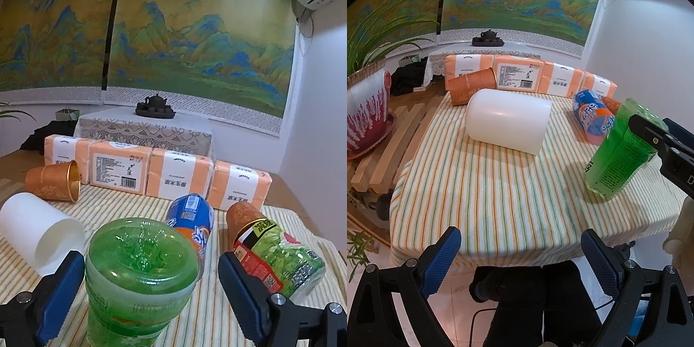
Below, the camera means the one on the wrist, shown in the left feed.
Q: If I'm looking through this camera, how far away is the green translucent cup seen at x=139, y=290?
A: Approx. 81 mm.
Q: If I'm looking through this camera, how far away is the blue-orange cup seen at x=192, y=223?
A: Approx. 243 mm.
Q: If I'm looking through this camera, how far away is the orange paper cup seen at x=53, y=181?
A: Approx. 307 mm.
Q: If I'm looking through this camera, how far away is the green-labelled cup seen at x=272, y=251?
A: Approx. 200 mm.
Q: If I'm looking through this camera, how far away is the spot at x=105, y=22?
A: Approx. 1449 mm.
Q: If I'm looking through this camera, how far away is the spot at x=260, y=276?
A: Approx. 195 mm.
